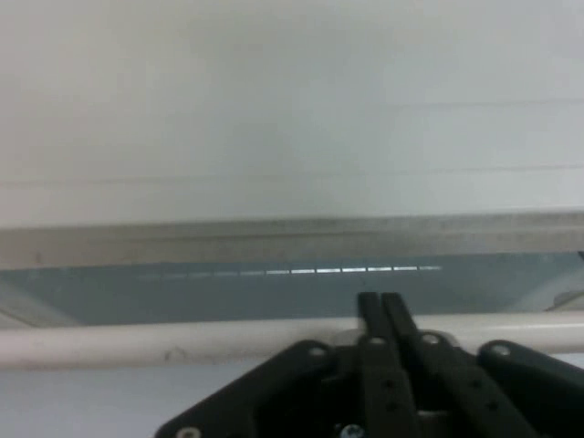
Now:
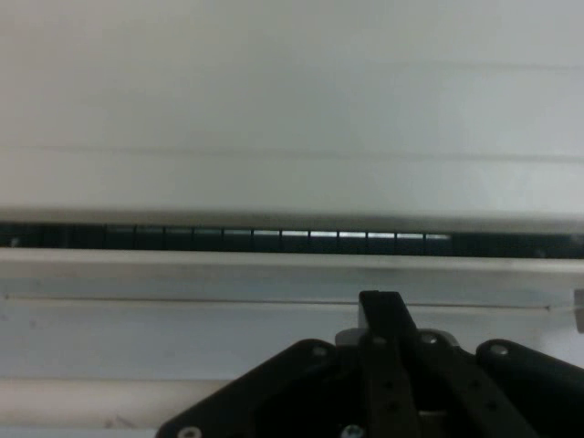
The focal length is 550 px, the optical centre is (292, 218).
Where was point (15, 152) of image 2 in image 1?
[93, 186]
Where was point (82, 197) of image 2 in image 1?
[145, 216]
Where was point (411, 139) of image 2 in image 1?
[392, 160]
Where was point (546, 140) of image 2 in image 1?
[495, 156]
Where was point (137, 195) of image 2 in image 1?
[186, 213]
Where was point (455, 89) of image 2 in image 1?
[423, 122]
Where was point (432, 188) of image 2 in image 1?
[411, 196]
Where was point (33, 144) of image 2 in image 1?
[107, 179]
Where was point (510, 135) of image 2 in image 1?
[468, 154]
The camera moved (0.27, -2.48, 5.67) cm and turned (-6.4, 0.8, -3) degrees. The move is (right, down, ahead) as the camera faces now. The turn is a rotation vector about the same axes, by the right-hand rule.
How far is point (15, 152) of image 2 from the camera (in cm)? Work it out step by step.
Same point in image 1: (93, 186)
Lens distortion: small
Without the rotation = (93, 186) rotated by (6.4, -0.8, 3) degrees = (85, 113)
Parallax in x = 85 − 15 = 70 px
Pixels from centre = 85 − 292 = -207 px
Depth = (focal length × move right − pixels from centre × move ahead) / parallax = (550 × 0.27 − (-207) × 5.67) / 70 = (148.5 − (-1173.69)) / 70 = 1322.19 / 70 = 18.9 cm
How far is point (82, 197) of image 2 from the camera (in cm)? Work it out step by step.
Same point in image 1: (145, 216)
Lens distortion: small
Without the rotation = (145, 216) rotated by (6.4, -0.8, 3) degrees = (138, 146)
Parallax in x = 138 − 82 = 56 px
Pixels from centre = 138 − 292 = -154 px
Depth = (focal length × move right − pixels from centre × move ahead) / parallax = (550 × 0.27 − (-154) × 5.67) / 56 = (148.5 − (-873.18)) / 56 = 1021.68 / 56 = 18.2 cm
